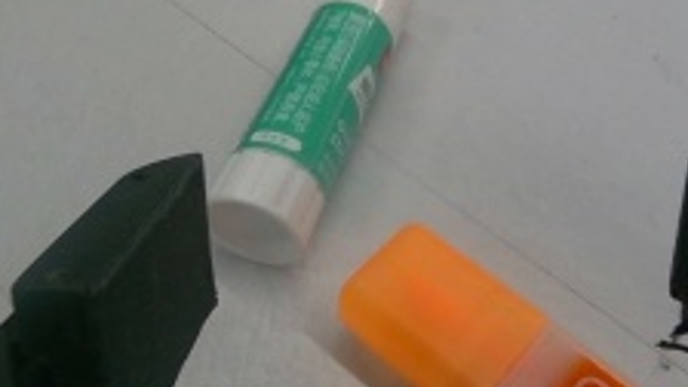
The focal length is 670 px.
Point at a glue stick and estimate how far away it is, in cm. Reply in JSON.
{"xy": [281, 167], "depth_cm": 14.9}
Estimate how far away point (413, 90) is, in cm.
19.9
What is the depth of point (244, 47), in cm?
21.3
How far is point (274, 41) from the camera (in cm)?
21.5
